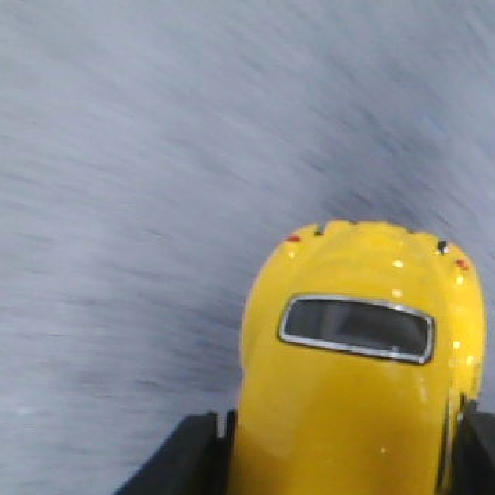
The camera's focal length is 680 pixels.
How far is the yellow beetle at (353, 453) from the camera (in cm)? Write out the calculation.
Real size ≈ 3.5 cm
Edge pixels: (235, 436), (447, 467)
Size in pixels = √((447 − 235)² + (467 − 436)²) = 214 px
Depth = focal length × real size ÷ size in pixels = 680 × 3.5 ÷ 214 = 11.1 cm
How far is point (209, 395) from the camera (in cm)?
20.7
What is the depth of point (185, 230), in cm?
21.2
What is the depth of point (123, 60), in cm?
21.9
